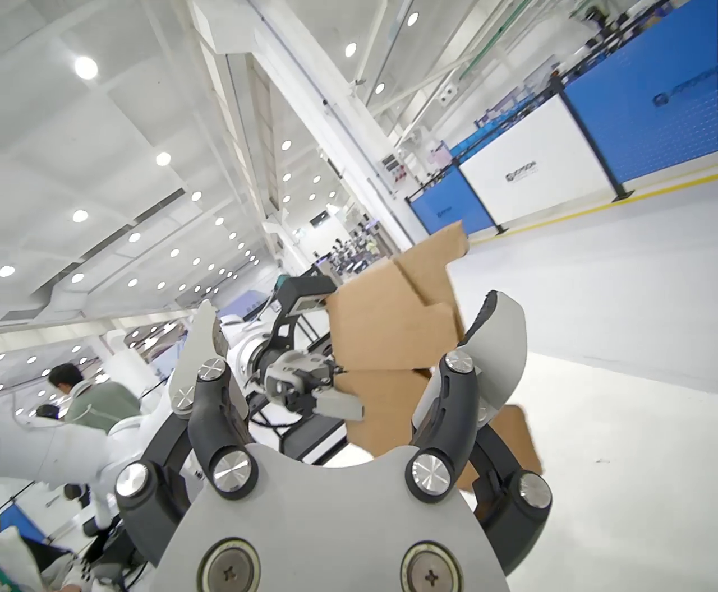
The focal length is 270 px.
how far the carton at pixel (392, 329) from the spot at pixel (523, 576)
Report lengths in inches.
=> roughly 11.8 inches
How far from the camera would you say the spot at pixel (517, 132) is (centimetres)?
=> roughly 268.4 centimetres
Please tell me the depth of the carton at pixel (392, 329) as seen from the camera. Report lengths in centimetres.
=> roughly 22.6 centimetres
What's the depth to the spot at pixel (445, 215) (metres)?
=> roughly 4.082 metres
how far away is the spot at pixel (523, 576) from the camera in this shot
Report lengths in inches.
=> roughly 9.8 inches
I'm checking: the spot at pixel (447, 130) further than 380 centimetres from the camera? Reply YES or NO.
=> YES
